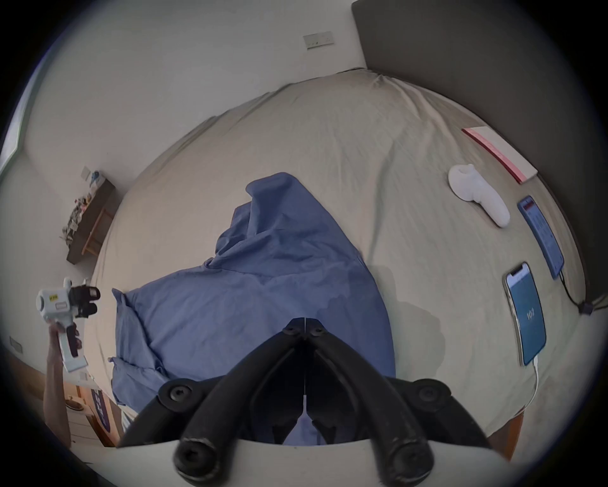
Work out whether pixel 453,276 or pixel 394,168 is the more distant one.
pixel 394,168
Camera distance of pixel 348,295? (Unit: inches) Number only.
8
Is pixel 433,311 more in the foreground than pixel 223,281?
yes
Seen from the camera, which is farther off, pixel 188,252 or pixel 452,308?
pixel 188,252
